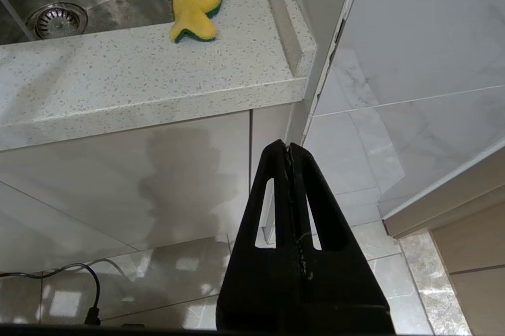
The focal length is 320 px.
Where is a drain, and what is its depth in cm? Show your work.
Location: (57, 21)
Endpoints: (28, 24), (86, 15)
Size in the image = √((86 − 28)² + (24 − 15)²) = 59 px
Physical size ≈ 11.0 cm
Distance = focal length × physical size / size in the image = 320 × 11.0 / 59 = 59.7 cm
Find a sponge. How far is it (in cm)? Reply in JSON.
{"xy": [194, 12], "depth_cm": 31.6}
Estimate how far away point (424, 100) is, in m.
0.363
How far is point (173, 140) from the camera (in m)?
0.401
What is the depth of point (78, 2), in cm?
61.9
